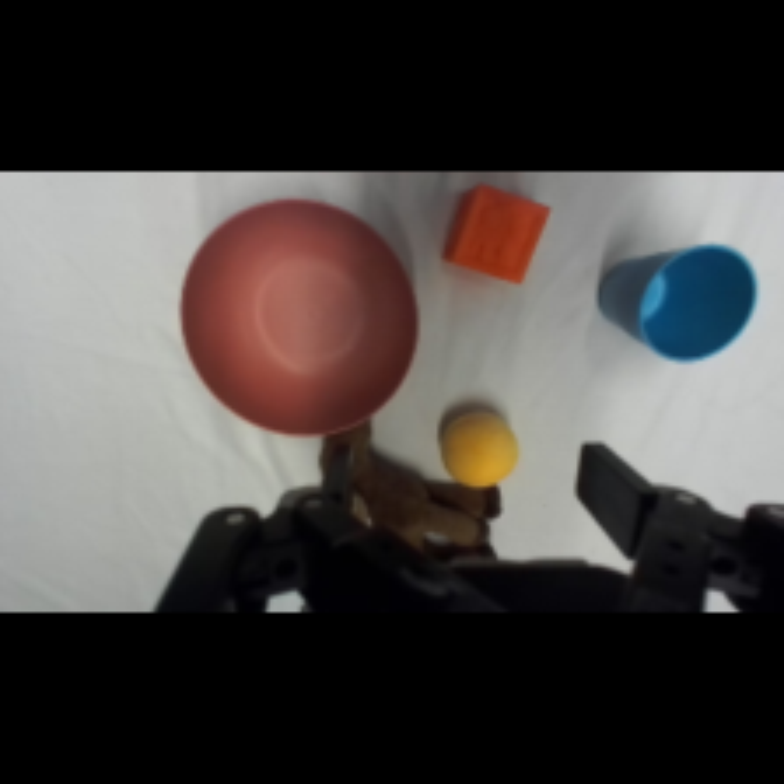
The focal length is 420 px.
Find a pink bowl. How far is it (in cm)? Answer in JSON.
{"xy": [299, 316], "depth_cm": 37.2}
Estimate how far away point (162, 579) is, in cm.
45.9
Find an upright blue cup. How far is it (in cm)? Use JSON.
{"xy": [680, 302], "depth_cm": 34.5}
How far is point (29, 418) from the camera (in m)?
0.401
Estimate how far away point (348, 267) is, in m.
0.360
